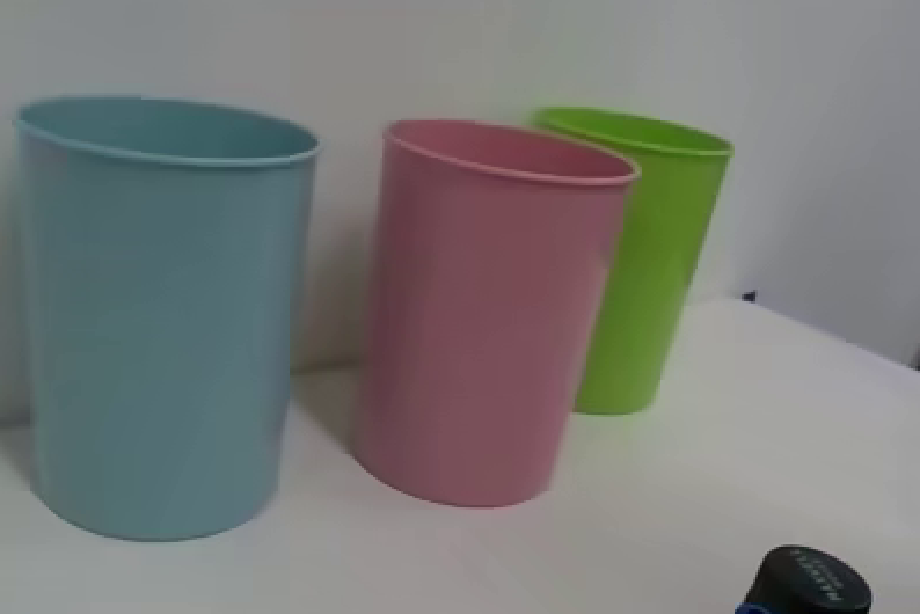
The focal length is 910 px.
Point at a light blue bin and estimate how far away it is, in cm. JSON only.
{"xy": [163, 283], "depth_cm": 45.6}
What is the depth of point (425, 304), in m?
0.549
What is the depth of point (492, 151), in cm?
64.5
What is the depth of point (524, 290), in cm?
53.6
